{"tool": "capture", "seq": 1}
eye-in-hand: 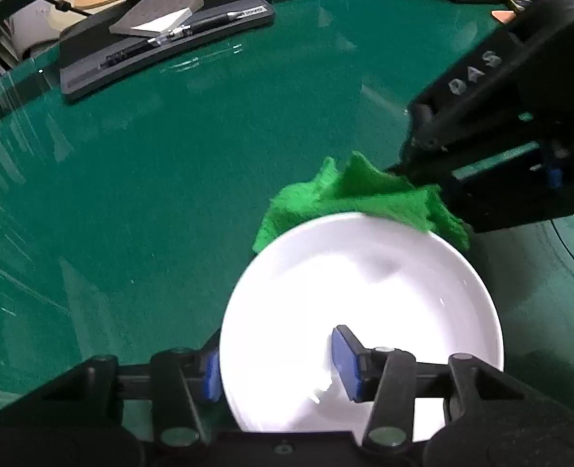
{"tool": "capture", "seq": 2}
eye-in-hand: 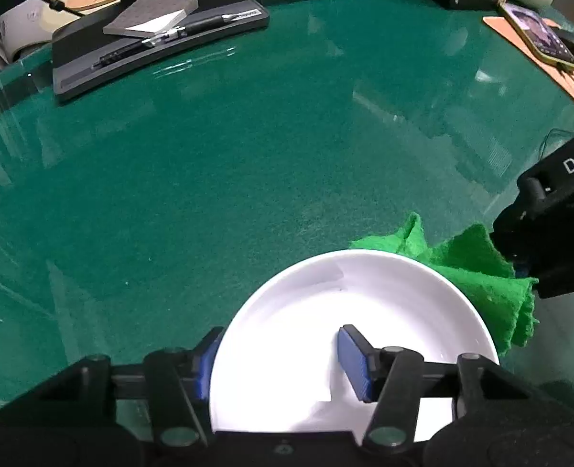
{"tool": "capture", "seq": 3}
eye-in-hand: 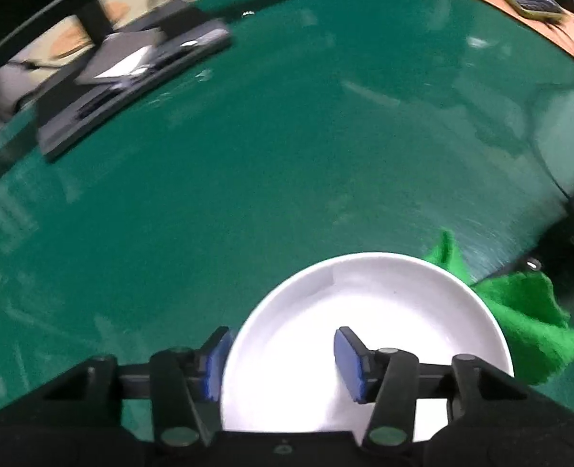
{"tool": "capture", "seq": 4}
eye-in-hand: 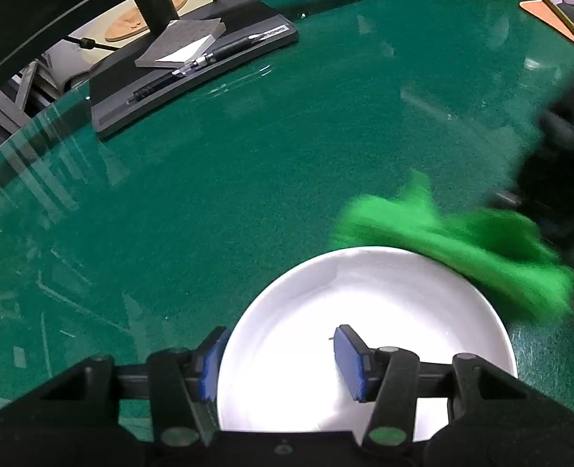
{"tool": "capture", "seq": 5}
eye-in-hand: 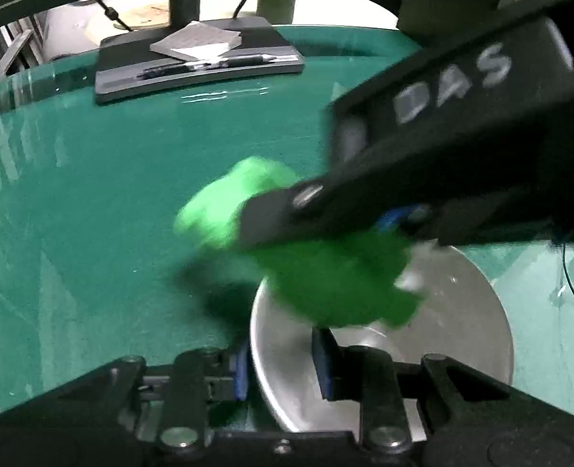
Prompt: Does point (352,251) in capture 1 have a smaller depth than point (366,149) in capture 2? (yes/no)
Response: yes

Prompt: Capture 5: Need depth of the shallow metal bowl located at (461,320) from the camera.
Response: 13.9cm

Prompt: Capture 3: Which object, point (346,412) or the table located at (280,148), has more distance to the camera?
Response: the table located at (280,148)

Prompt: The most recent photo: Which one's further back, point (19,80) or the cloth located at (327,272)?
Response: point (19,80)

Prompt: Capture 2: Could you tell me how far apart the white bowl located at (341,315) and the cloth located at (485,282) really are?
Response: 6.4cm

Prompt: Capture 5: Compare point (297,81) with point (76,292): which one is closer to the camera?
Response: point (76,292)

